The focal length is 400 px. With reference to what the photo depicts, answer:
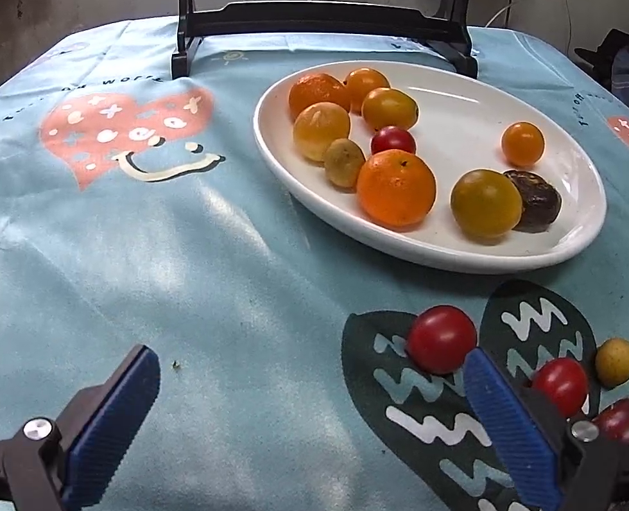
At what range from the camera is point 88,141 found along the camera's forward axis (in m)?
0.26

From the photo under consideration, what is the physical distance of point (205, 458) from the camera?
0.443ft

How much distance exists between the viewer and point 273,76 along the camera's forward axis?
1.159ft

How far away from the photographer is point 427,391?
156 mm

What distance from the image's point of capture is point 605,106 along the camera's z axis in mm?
394

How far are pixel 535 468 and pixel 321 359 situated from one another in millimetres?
111

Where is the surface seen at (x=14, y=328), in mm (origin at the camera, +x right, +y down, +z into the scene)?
(-153, 39, 157)

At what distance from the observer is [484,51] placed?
505mm

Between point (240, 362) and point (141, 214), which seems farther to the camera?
point (141, 214)

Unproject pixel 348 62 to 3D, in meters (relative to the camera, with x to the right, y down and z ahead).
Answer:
(0.031, -0.173, 0.325)

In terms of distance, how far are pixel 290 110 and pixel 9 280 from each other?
22.4 cm

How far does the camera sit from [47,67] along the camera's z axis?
0.38 meters

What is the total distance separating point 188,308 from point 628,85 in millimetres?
1259

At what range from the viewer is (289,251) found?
210 millimetres

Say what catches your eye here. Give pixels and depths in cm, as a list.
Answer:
- loose fruits (441, 338): 15.6 cm
- white oval plate (576, 209): 22.9 cm
- blue patterned tablecloth (181, 248): 20.3 cm

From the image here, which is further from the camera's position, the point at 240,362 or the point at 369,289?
the point at 369,289

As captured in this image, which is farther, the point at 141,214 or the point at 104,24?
the point at 104,24

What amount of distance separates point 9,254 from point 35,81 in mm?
301
